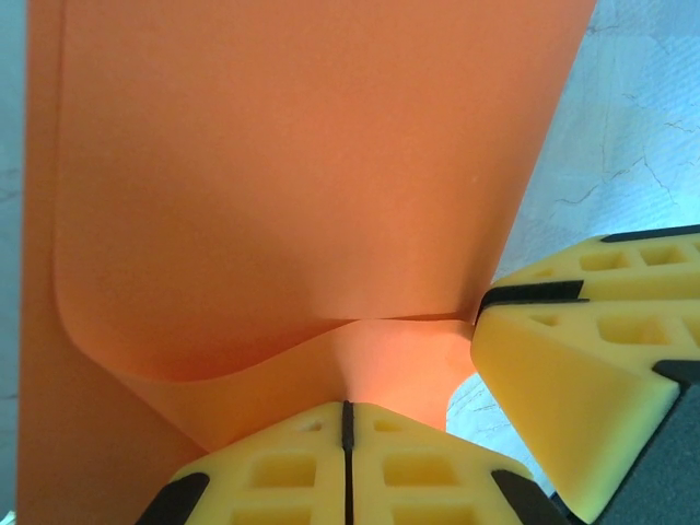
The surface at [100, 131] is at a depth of 45 mm.
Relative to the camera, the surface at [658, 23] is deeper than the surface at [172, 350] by 66 mm.
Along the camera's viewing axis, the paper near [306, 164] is 64 mm out.
